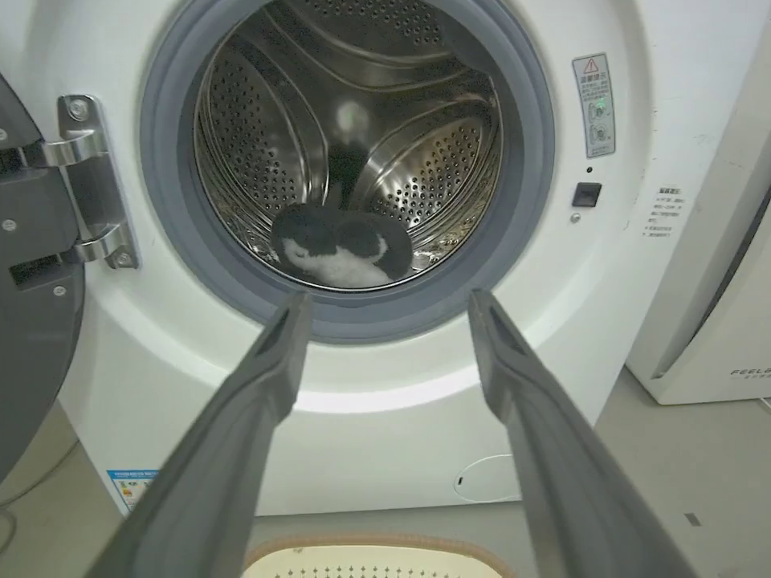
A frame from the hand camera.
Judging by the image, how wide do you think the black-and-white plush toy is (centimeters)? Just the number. 9
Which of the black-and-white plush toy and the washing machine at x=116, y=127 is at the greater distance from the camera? black-and-white plush toy
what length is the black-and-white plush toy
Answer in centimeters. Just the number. 17
